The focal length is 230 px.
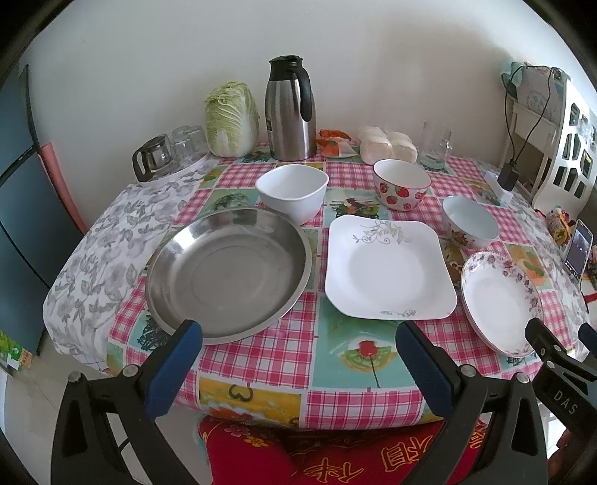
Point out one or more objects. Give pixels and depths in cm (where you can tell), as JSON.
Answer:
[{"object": "orange packet", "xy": [334, 142], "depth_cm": 51.9}, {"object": "plain white bowl", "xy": [292, 192]}, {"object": "small glass pot", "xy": [152, 159]}, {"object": "steel round plate", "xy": [227, 276], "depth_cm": 31.3}, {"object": "white square plate", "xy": [388, 267], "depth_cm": 30.0}, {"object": "steel thermos jug", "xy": [290, 110], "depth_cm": 46.2}]

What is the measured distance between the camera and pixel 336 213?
39.4cm

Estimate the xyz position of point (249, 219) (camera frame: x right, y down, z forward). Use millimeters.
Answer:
(-79, -60, 367)

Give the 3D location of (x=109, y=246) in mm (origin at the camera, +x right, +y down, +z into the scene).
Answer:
(-419, -21, 383)

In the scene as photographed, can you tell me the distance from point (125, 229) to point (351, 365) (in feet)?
1.716

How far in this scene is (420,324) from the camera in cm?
24.5

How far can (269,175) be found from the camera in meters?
0.383

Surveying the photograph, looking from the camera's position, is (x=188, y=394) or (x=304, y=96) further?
(x=304, y=96)

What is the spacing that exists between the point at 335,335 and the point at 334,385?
0.191 ft

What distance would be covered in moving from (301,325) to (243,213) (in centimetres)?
20.7

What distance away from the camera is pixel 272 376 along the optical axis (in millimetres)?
216

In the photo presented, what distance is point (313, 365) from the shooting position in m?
0.222

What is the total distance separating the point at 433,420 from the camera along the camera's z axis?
0.174 m

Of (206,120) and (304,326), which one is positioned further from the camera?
(206,120)

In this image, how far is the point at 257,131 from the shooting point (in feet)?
1.841

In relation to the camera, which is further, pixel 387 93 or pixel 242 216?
pixel 387 93

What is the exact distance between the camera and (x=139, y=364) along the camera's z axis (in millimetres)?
220

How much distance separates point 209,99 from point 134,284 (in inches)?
18.33
